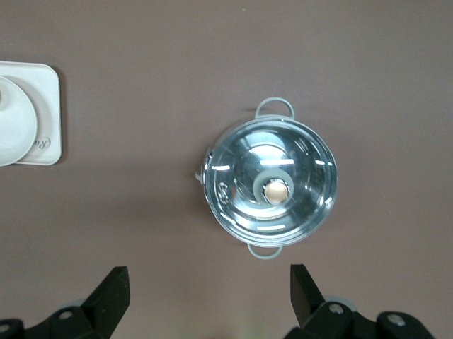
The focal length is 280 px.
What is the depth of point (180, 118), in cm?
60.5
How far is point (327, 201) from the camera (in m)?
0.504
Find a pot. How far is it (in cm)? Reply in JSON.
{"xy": [267, 176], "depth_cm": 45.7}
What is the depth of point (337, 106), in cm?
59.6
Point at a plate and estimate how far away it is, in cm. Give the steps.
Pixel: (18, 114)
Opposite edges: (18, 87), (18, 159)
Span in pixels = 159 - 87 = 72 px
True span: about 16.1 cm
Distance = focal length * true span / span in pixels = 280 * 16.1 / 72 = 62.6 cm
